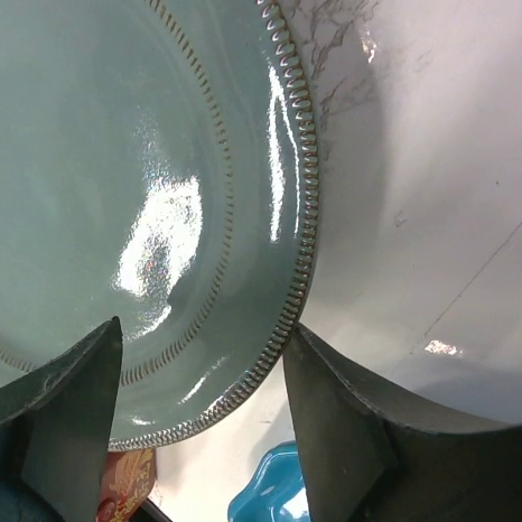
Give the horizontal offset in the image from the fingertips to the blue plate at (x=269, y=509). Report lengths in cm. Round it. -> Something like 3 cm right.
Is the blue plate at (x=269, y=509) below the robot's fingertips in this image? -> Yes.
